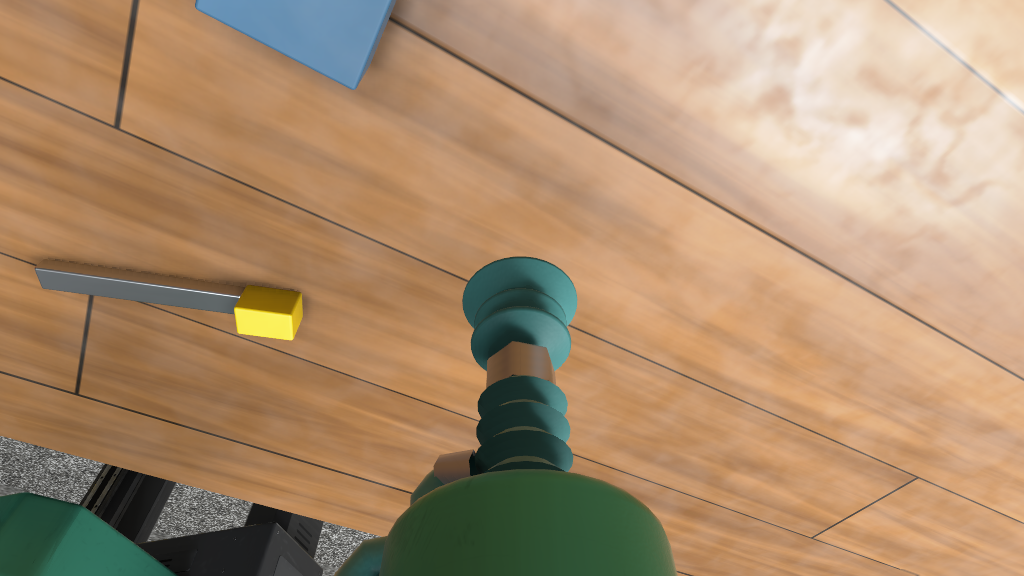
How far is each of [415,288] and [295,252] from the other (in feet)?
0.29

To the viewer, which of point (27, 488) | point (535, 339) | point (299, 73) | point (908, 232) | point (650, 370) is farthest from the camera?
point (27, 488)

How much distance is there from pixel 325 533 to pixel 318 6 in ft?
7.91

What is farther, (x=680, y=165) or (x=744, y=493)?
(x=744, y=493)

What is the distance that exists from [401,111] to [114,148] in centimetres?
18.3

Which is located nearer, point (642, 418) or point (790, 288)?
point (790, 288)

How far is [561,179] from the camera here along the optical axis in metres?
0.37

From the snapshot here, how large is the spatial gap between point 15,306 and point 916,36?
24.92 inches

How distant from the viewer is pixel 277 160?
36.3cm

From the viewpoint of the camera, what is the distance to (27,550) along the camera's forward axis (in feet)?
1.94

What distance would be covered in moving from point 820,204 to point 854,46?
0.337 feet

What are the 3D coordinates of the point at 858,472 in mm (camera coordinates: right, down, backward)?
(351, 187, -581)

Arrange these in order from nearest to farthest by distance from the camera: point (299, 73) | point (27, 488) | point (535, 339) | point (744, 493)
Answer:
point (535, 339), point (299, 73), point (744, 493), point (27, 488)

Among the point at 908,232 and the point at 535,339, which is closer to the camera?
the point at 535,339

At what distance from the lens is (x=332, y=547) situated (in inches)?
93.43

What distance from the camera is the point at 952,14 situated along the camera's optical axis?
12.25 inches

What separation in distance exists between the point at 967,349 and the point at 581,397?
318mm

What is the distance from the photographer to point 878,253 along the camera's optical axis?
1.347 ft

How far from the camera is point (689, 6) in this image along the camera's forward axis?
0.31 m

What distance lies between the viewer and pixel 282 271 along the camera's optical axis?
417 millimetres

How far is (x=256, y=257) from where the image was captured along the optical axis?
1.344ft

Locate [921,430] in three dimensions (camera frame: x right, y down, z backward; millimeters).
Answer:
(384, 134, -538)

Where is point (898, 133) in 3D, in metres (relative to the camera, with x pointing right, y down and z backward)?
(0.238, -0.095, -0.354)
